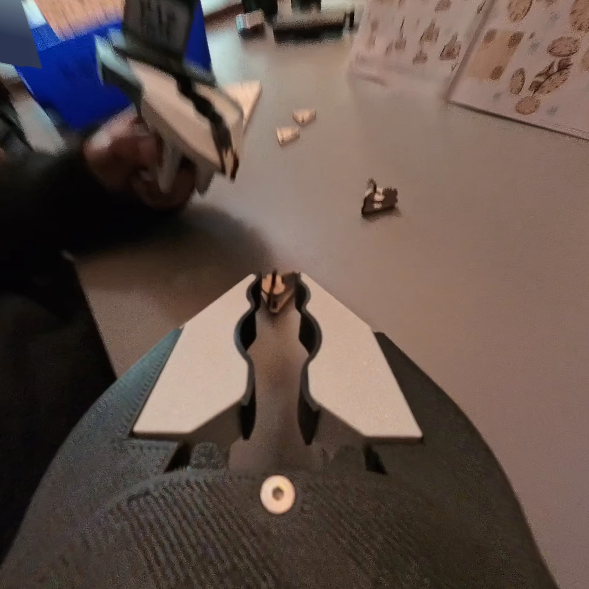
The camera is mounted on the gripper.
Need depth of the printed sheet located at (x=524, y=55) from the camera. [metres] Tell me briefly. Answer: Around 0.290 m.
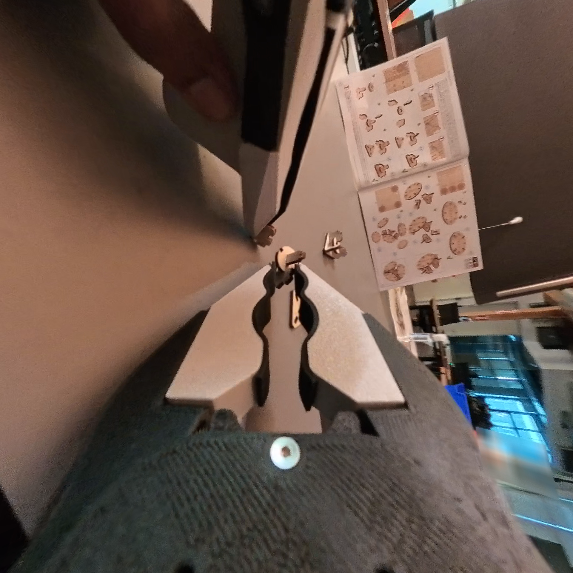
Need depth of the small wooden disc assembly located at (x=286, y=257) from the camera. [metres] Tell me briefly. Answer: Around 0.150 m.
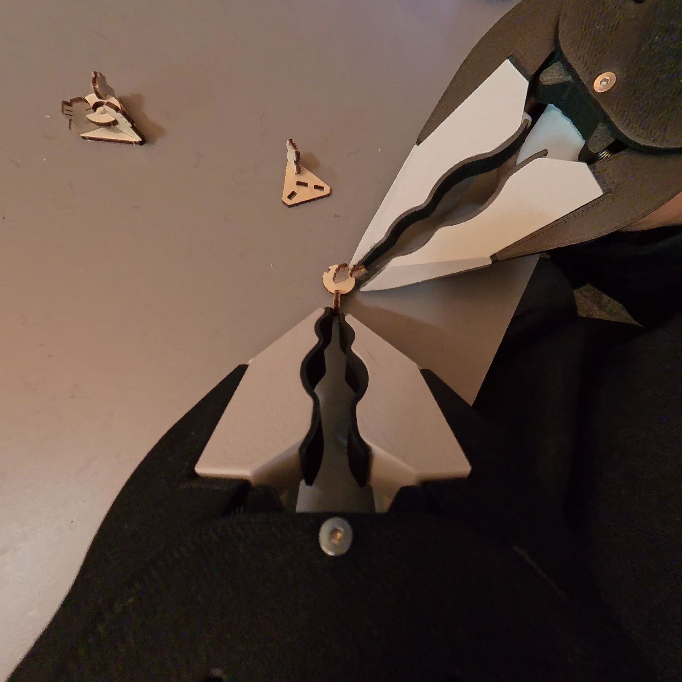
Need depth of the wooden disc located at (x=340, y=286) from the camera. [metres] Tell me briefly. Answer: Around 0.153 m.
